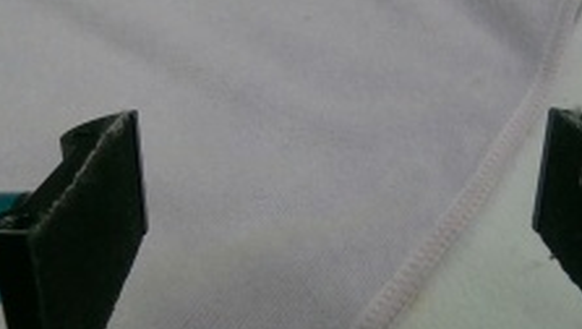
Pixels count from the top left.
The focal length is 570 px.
The 3D distance between pixel column 335, row 241 and pixel column 311, row 186 comes to 2 cm.
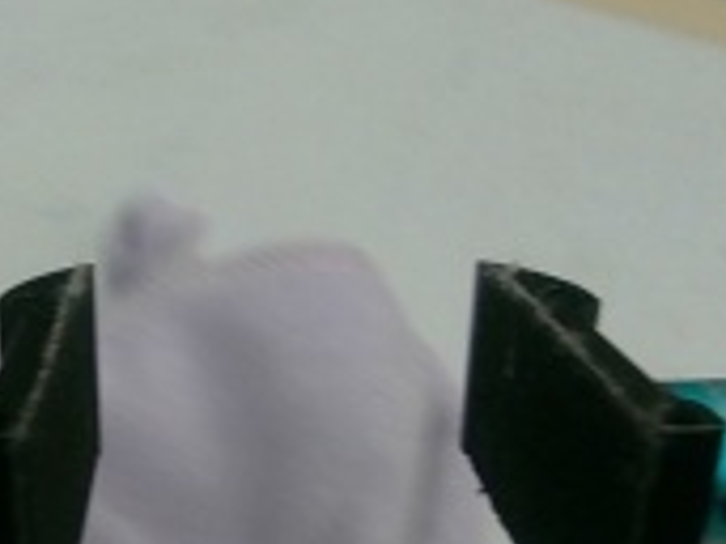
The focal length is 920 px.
The 3D distance between pixel column 689, row 87 and pixel column 116, row 257 comes to 22 cm.
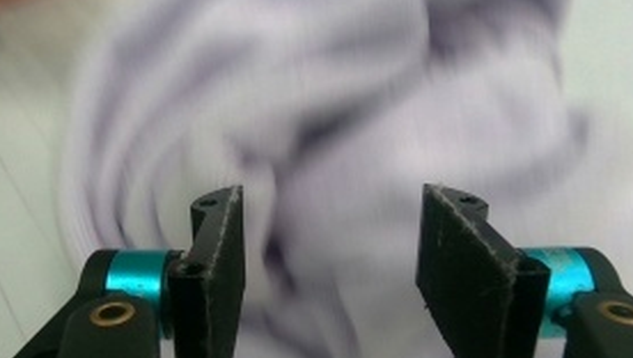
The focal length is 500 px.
The 3D distance between pixel column 106, row 88 and pixel column 588, row 65 comes to 27 cm.
